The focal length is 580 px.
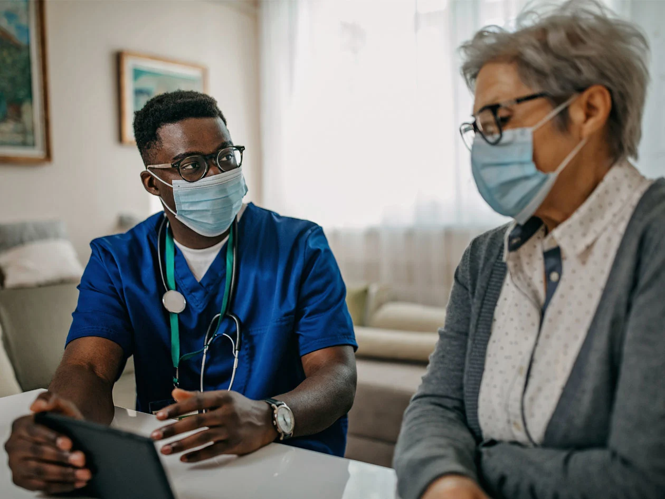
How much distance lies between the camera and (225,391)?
3.20 feet

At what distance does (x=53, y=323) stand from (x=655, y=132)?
308 centimetres

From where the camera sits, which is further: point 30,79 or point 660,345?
point 30,79

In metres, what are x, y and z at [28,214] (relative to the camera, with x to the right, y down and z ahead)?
(-1.56, -0.18, 2.99)

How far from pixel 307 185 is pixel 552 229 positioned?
130 inches

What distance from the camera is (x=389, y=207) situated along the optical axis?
3795mm

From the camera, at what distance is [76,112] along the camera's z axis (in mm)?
3186

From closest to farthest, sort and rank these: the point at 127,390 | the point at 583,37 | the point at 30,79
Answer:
the point at 583,37 < the point at 127,390 < the point at 30,79

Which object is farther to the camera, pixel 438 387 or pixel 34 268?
pixel 34 268

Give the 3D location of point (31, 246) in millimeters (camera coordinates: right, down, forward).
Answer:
(-1395, -13, 2705)

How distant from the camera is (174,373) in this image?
1.41 metres

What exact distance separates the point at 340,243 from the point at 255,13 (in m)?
1.83

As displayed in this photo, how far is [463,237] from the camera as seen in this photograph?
3576 mm

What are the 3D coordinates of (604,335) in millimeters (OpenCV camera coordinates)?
(344, 109, 738)

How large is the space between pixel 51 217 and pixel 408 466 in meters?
2.83

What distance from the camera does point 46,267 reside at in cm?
265

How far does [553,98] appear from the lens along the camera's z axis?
820 millimetres

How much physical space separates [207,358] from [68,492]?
1.74ft

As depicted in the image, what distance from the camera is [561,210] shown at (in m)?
0.86

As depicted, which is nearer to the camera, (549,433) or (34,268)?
(549,433)

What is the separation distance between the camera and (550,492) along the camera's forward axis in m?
0.71

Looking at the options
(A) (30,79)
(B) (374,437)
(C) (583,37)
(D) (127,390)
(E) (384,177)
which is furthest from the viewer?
(E) (384,177)

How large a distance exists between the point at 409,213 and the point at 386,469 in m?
2.92
